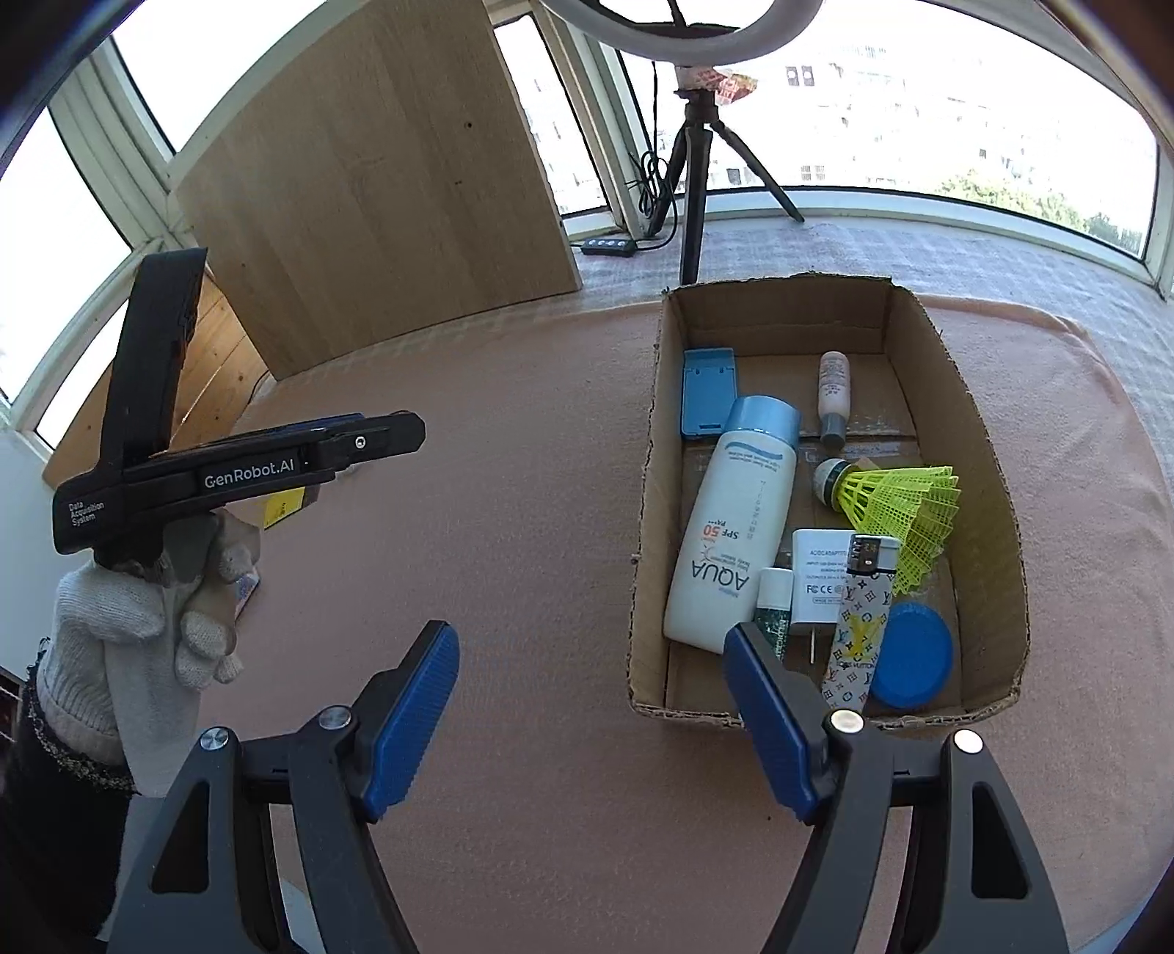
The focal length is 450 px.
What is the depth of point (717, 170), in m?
0.411
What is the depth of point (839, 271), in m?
0.337
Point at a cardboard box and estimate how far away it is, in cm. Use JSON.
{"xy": [650, 470], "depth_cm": 20.6}
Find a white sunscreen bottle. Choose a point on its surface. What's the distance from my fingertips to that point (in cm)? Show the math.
Where the fingertips would meet: at (593, 634), depth ≈ 12.9 cm
White sunscreen bottle: at (734, 529), depth ≈ 20.8 cm
Ahead = object depth − fingertip depth = 20.8 − 12.9 = 7.9 cm
Right of the fingertips ≈ 6.8 cm
Down from the fingertips ≈ -2.7 cm
Total distance = √(ahead² + right² + down²) = √(7.9² + 6.8² + (-2.7)²) = 10.8 cm
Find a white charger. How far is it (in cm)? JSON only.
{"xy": [819, 579], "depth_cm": 18.4}
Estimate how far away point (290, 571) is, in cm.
35.1
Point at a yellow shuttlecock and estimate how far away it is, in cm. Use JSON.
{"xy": [894, 514], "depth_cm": 16.7}
